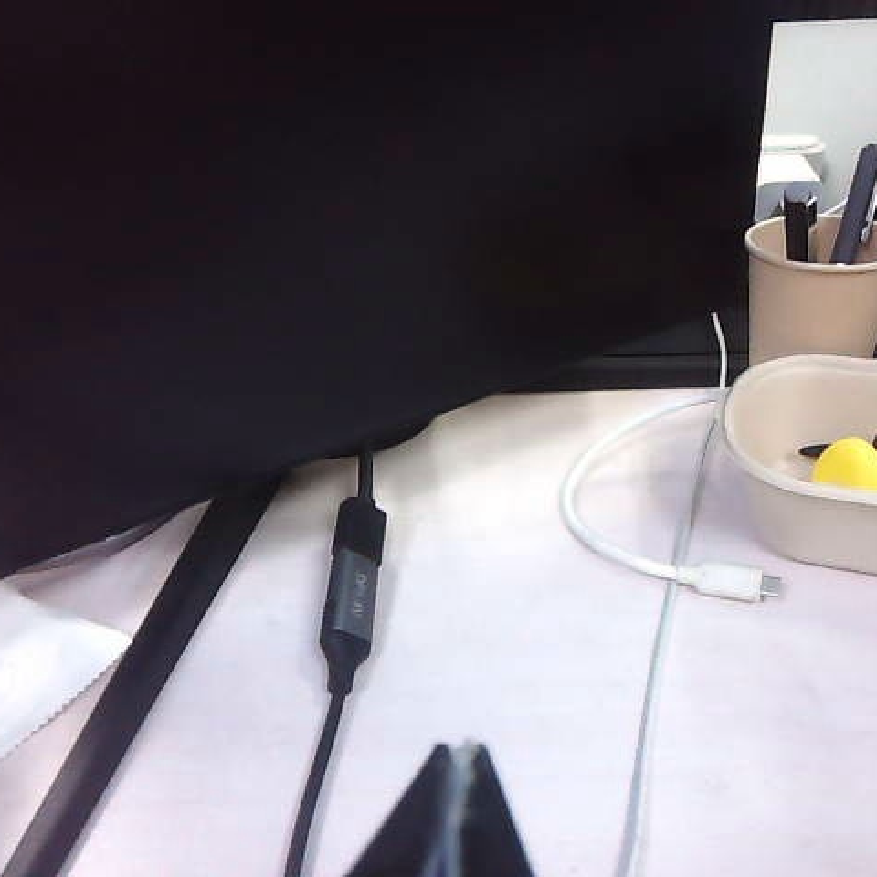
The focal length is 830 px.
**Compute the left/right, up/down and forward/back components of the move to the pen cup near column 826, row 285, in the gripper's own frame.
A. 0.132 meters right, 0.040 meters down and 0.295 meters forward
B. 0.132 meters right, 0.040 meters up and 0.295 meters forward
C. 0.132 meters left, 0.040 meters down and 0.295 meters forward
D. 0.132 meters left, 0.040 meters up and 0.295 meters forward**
A. 0.132 meters right, 0.040 meters down and 0.295 meters forward

